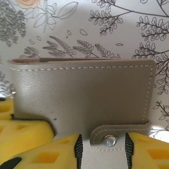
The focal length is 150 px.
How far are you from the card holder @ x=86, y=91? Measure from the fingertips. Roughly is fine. ~3 cm.
